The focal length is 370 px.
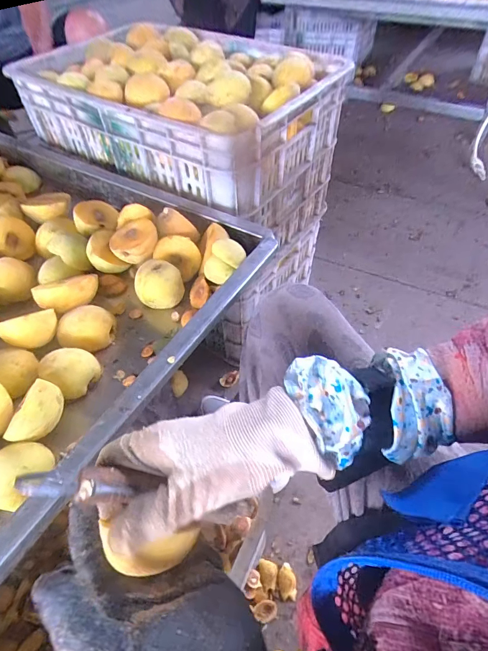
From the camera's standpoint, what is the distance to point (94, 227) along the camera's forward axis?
55.1cm

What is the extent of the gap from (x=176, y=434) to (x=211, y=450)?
0.083ft

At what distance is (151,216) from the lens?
0.54m

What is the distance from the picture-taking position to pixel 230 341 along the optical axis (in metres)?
0.86

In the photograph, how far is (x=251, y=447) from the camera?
0.23 metres

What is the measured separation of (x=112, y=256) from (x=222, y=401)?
421 millimetres

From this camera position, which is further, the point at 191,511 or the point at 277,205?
the point at 277,205

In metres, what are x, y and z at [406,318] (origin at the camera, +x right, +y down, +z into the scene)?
(0.441, -0.016, 1.013)

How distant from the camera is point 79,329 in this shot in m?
0.44

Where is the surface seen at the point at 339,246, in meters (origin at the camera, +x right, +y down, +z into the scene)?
(0.306, -0.253, 1.217)

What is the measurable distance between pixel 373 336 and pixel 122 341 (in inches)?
28.43

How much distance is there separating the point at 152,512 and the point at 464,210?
4.938 feet

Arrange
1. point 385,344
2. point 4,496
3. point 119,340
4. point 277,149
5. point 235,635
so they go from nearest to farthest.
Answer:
point 235,635
point 4,496
point 119,340
point 277,149
point 385,344

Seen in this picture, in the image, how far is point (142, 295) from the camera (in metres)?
0.48

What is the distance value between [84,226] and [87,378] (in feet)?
0.83

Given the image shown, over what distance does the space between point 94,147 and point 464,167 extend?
1.42 meters

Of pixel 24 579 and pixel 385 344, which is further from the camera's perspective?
pixel 385 344

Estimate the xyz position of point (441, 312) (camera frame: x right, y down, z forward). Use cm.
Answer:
(54.0, -3.3, 102.8)

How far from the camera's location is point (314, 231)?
2.941 ft

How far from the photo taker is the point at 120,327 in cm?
48.6

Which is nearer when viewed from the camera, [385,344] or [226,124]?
[226,124]

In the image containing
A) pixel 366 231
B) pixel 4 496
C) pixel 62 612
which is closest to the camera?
pixel 62 612

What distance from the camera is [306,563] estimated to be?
0.64m
